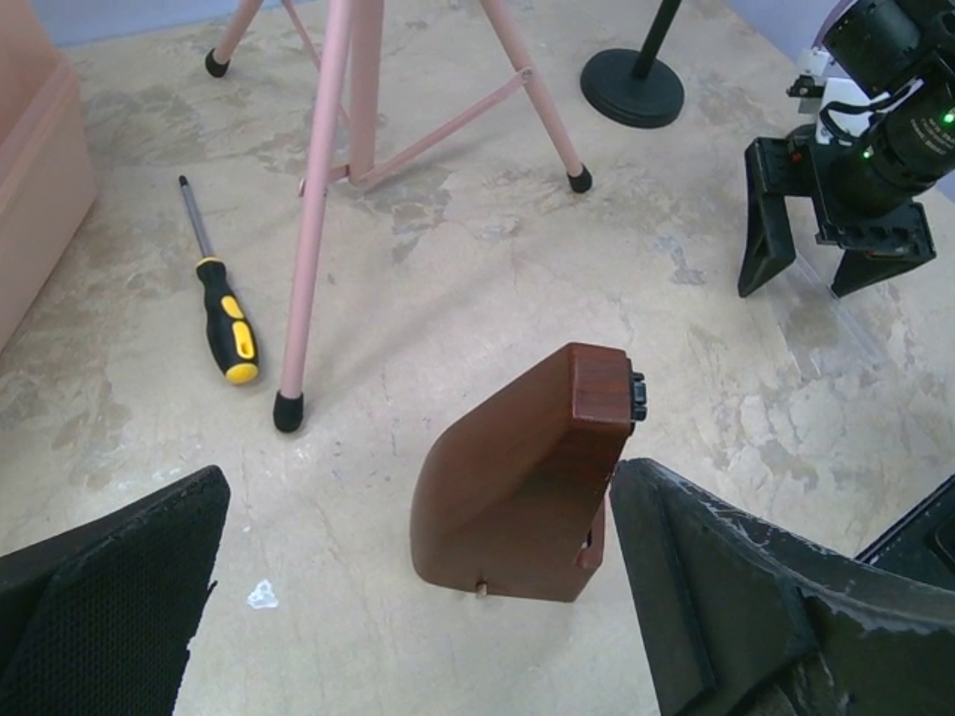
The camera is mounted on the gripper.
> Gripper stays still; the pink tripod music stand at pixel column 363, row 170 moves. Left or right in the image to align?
right
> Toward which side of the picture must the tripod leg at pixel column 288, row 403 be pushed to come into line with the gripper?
right
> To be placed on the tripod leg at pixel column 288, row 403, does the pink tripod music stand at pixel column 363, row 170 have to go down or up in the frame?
down
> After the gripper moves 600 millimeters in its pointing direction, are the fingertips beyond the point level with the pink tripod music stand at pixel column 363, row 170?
yep
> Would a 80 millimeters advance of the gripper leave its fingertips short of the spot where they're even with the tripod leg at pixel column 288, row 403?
yep
